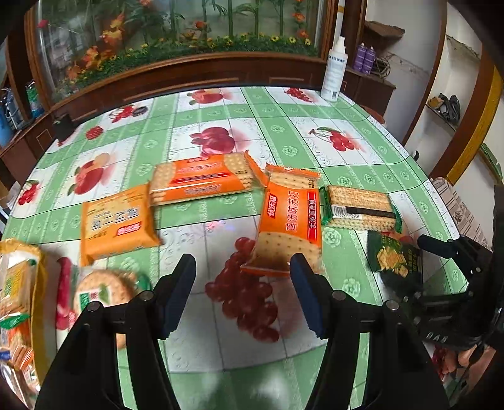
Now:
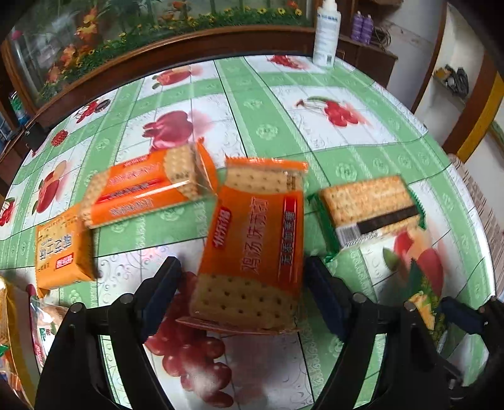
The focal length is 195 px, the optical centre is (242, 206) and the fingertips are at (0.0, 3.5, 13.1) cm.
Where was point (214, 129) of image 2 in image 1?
[252, 145]
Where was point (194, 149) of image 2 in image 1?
[245, 157]
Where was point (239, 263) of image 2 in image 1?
[284, 225]
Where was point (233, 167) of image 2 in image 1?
[274, 171]
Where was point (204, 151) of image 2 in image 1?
[251, 159]
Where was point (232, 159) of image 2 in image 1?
[273, 166]
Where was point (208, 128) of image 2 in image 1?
[247, 144]
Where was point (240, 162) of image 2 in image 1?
[278, 169]
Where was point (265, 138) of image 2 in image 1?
[289, 155]
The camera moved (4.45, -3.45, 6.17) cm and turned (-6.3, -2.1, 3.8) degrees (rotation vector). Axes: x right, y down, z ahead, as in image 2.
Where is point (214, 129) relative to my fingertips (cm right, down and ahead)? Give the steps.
Same point in image 1: (252, 145)
Lens distortion: small
Without the rotation = (252, 145) rotated by (6.3, 2.1, -3.8) degrees = (255, 120)
Disparity in x = 255 - 214 = 41 px
Pixels from centre = 255 - 242 = 13 px
Depth = (focal length × move right - pixels from centre × move ahead) / disparity = (195 × 4.45 - 13 × 6.17) / 41 = (867.75 - 80.21) / 41 = 787.54 / 41 = 19.2 cm
Right of the camera ≈ -2.9 cm
Down from the camera ≈ -8.1 cm
From the fingertips = (right, down, depth) - fingertips = (-2.9, -8.1, 19.2) - (0.0, 3.5, 13.1) = (-2.9, -11.6, 6.1) cm
Between the fingers? no
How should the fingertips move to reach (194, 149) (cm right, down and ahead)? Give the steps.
Same point in image 1: (245, 157)
Lens distortion: small
Without the rotation = (245, 157) rotated by (6.3, 2.1, -3.8) degrees = (248, 133)
Disparity in x = 248 - 194 = 54 px
Pixels from centre = 248 - 242 = 6 px
Depth = (focal length × move right - pixels from centre × move ahead) / disparity = (195 × 4.45 - 6 × 6.17) / 54 = (867.75 - 37.02) / 54 = 830.73 / 54 = 15.4 cm
Right of the camera ≈ -4.0 cm
Down from the camera ≈ -4.7 cm
From the fingertips = (right, down, depth) - fingertips = (-4.0, -4.7, 15.4) - (0.0, 3.5, 13.1) = (-4.0, -8.2, 2.3) cm
Between the fingers? no
